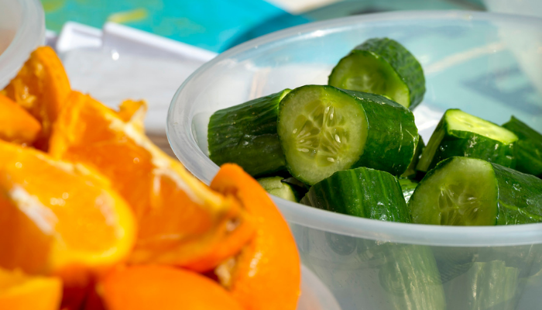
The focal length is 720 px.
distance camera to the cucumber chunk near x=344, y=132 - 310 millimetres
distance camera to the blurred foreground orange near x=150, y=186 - 210 millimetres
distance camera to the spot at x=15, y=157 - 197 millimetres
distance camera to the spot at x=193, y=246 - 202 millimetres
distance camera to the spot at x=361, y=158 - 310 millimetres
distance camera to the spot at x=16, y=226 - 193 millimetres
